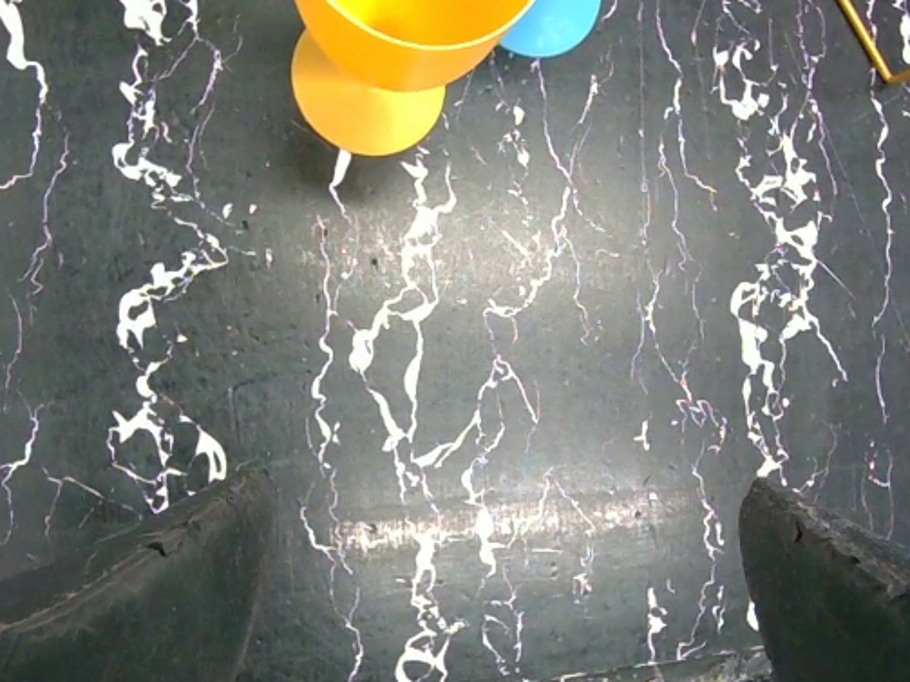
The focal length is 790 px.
Camera view: the yellow bowl at <409, 15> left or right of the gripper? -> left
What's the distance from my viewpoint to the yellow bowl at <409, 15> (metres)? -> 0.326
